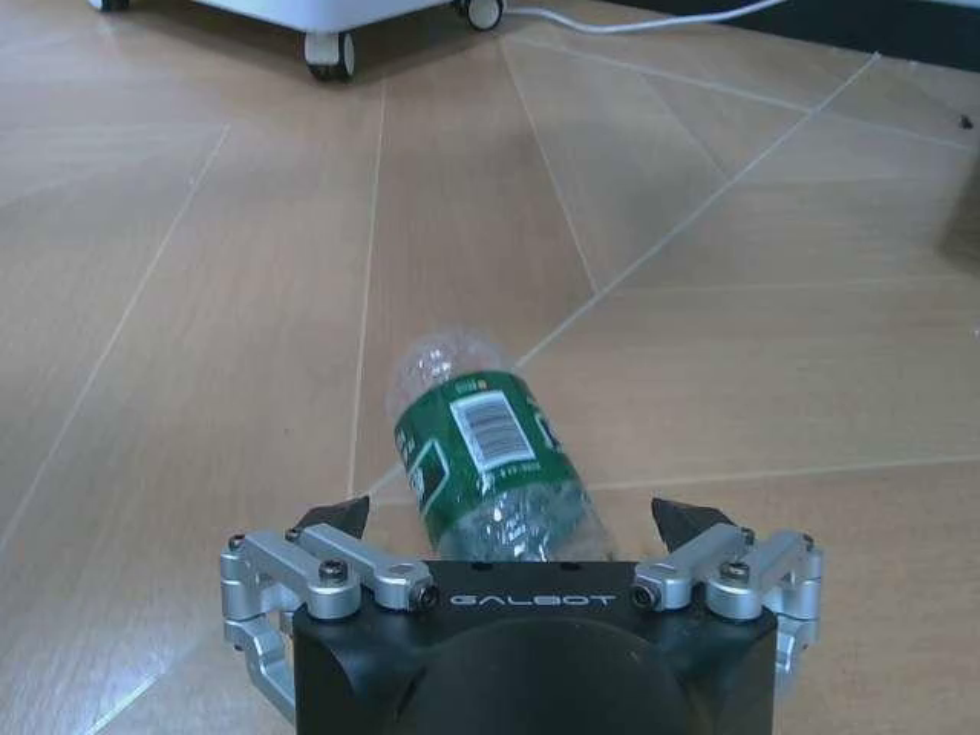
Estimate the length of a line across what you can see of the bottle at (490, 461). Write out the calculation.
Actual size ≈ 5.5 cm
Edges: (416, 499), (552, 431)
Apparent size = √((552 - 416)² + (499 - 431)²) = 152 px
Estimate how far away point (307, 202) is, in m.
0.45
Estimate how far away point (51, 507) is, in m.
0.26
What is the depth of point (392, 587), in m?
0.12
